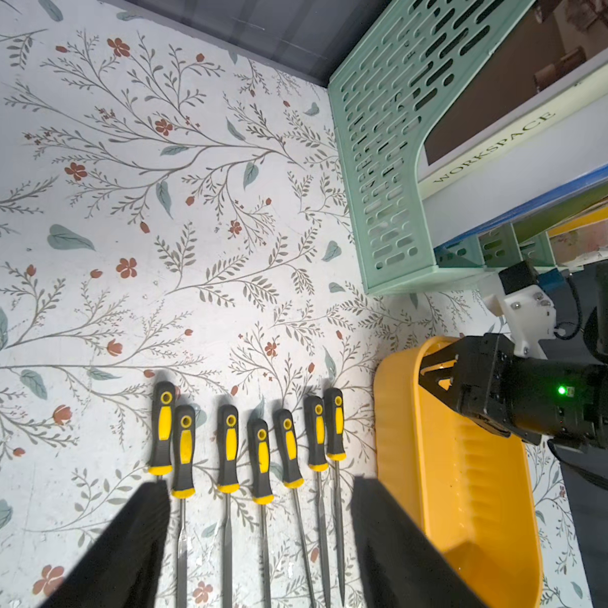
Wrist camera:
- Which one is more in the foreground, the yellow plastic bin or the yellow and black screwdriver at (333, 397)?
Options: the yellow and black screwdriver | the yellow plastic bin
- the yellow and black screwdriver
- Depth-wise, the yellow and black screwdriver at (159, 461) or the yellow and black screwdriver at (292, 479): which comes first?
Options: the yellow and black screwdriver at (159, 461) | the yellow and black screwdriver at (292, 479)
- the yellow and black screwdriver at (159, 461)
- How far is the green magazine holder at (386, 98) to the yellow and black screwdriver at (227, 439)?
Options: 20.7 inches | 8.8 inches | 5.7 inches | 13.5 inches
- 13.5 inches
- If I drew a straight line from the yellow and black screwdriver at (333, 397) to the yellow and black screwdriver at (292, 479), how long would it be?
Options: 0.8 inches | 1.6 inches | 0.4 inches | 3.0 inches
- 3.0 inches
